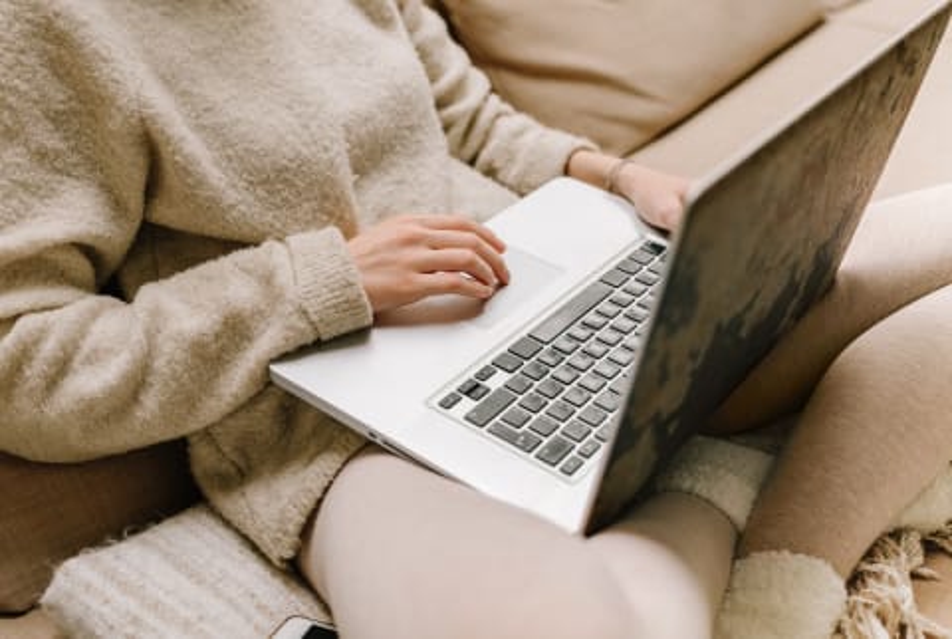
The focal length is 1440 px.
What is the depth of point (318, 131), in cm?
106.3
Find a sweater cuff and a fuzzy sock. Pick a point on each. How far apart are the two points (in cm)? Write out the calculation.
Sweater cuff: pixel (328, 282), depth ≈ 98.8 cm
Fuzzy sock: pixel (718, 475), depth ≈ 102.4 cm
Offset across the image ≈ 30.7 cm
Depth offset = 102.4 - 98.8 = 3.6 cm
Total distance = √(offset across the image² + depth offset²) = √(30.7² + 3.6²) = 30.9 cm
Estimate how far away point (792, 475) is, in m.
1.017
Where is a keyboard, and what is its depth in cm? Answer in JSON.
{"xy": [564, 370], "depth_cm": 100.5}
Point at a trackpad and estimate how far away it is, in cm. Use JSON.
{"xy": [480, 310], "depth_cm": 105.3}
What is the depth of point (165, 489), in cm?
110.7
